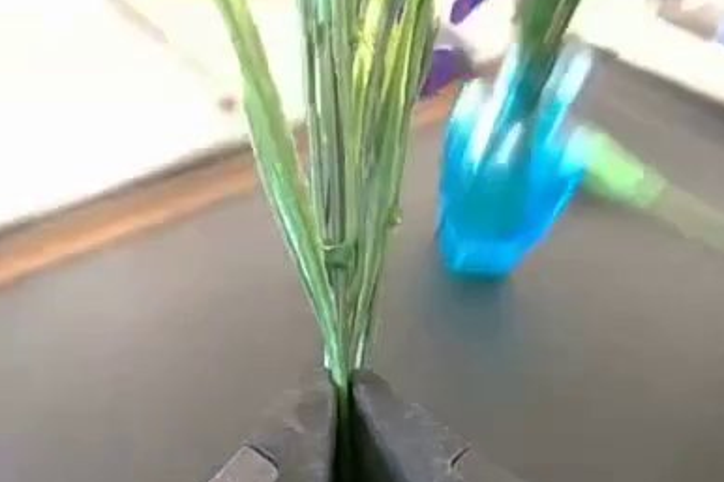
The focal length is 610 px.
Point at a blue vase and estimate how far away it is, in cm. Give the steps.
Pixel: (514, 158)
Endpoints: (442, 157), (586, 166)
Apparent size = sqrt((586 - 442)**2 + (166 - 157)**2) = 144 px
Physical size ~ 8.2 cm
Depth = focal length * physical size / apparent size = 610 * 8.2 / 144 = 34.7 cm
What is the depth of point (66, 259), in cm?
38.5
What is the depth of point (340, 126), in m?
0.10
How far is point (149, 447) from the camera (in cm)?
29.6
